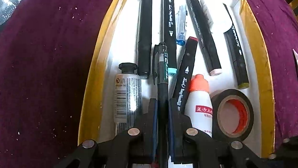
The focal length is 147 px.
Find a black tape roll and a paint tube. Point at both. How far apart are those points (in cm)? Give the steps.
Black tape roll: pixel (233, 115), depth ≈ 14.7 cm
Paint tube: pixel (127, 95), depth ≈ 11.6 cm
Difference across the image ≈ 11.5 cm
Depth difference = 14.7 − 11.6 = 3.1 cm
Distance = √(difference across the image² + depth difference²) = √(11.5² + 3.1²) = 11.9 cm
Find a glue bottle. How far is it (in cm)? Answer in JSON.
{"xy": [199, 105], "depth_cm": 12.1}
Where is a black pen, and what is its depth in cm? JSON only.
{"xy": [162, 91], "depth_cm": 12.2}
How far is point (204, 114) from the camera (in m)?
0.117
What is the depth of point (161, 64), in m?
0.134
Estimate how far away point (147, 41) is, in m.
0.150
